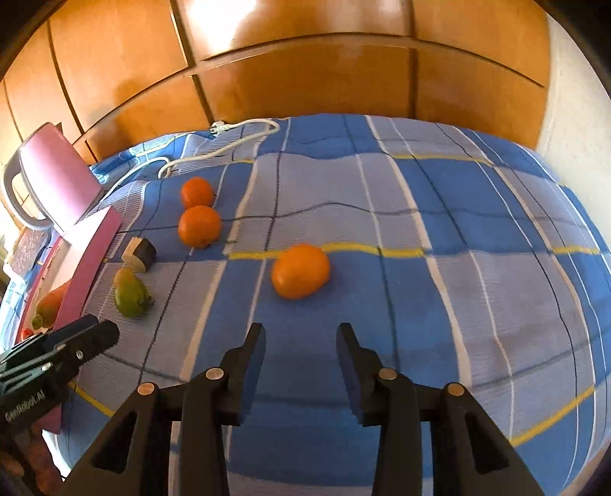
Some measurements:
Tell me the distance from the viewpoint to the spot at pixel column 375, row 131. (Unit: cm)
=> I'd estimate 29.7 cm.
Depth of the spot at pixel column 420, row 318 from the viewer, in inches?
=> I'd estimate 5.3 in.
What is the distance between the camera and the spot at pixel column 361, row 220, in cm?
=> It's roughly 19.6 cm from the lens.
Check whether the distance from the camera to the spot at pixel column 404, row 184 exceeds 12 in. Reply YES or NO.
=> NO
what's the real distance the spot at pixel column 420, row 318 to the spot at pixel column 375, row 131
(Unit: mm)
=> Estimated: 288 mm.
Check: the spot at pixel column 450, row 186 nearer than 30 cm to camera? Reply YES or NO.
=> YES
